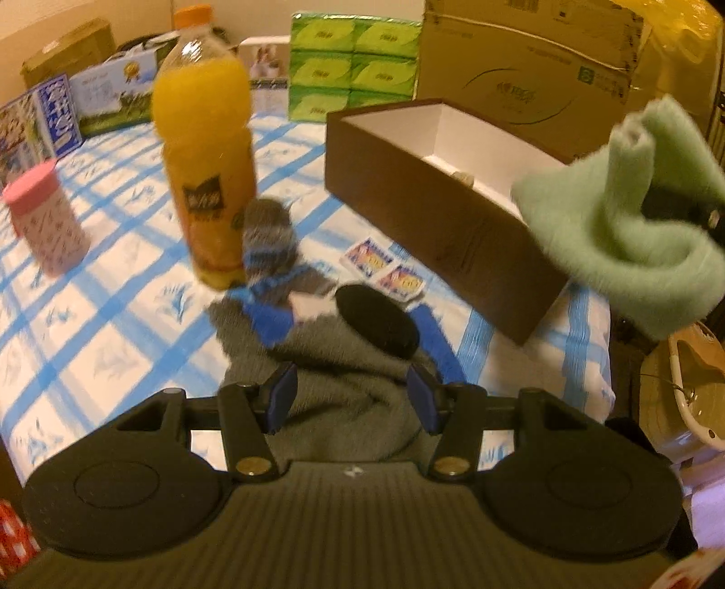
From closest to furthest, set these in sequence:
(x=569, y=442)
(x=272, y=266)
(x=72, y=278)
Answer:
(x=569, y=442)
(x=272, y=266)
(x=72, y=278)

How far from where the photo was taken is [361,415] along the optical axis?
24.9 centimetres

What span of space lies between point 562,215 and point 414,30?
602 mm

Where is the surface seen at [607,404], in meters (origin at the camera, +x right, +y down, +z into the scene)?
(0.263, 0.122, 0.260)

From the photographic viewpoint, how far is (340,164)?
42.5cm

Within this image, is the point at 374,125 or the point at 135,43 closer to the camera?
the point at 374,125

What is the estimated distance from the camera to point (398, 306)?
1.024 feet

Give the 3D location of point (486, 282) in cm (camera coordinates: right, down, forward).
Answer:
(13.1, -0.3, 31.4)

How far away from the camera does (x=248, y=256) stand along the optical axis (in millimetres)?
286

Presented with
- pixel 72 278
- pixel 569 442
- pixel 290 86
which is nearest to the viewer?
pixel 569 442

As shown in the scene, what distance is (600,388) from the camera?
275 millimetres

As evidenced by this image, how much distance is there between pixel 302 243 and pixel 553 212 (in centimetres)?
29.4

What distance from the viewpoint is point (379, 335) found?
0.913ft

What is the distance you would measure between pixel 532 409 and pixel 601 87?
627 millimetres

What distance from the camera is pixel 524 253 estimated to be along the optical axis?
262 millimetres

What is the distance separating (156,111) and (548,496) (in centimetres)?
31.1

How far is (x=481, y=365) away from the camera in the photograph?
0.972 feet

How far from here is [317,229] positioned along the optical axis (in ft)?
1.36

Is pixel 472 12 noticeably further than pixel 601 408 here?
Yes

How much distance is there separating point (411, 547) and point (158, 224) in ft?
1.58

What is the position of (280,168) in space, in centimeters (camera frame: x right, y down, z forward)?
(-12.0, -19.3, 52.3)

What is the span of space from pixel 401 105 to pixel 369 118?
66 millimetres

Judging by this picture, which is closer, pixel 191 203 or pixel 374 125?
pixel 191 203
